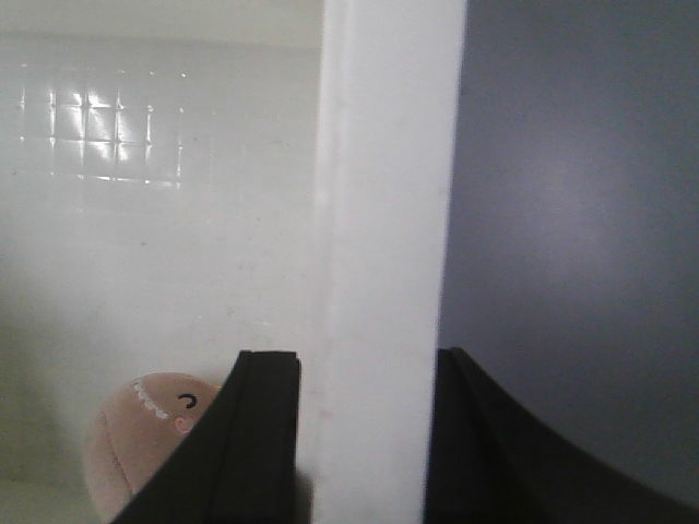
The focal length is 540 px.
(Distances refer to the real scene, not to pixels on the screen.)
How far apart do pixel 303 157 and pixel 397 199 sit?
23.8 centimetres

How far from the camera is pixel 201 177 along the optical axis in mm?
299

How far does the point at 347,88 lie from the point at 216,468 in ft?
0.190

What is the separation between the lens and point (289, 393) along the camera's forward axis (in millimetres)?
101

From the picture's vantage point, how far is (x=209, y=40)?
298 millimetres

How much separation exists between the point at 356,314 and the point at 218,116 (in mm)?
244

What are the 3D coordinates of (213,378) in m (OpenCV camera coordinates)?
(-0.080, 0.080, 0.321)

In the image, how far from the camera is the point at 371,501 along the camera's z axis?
0.242 feet

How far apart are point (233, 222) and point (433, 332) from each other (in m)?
0.240

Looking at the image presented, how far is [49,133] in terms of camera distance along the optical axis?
306mm

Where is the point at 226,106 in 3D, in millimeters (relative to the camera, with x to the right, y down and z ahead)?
(-67, -75, 295)

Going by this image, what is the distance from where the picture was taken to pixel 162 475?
0.080 m

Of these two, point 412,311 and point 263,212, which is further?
point 263,212

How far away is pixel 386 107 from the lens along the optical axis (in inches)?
2.97

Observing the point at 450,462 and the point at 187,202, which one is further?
the point at 187,202

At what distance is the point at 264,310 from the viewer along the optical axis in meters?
0.315

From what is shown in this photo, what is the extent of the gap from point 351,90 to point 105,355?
279 millimetres

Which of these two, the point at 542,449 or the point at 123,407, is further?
the point at 123,407

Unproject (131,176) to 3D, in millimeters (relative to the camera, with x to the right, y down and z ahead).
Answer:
(-121, -38, 303)

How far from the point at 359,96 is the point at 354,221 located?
0.017 meters

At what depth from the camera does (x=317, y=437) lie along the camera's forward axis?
0.075 m
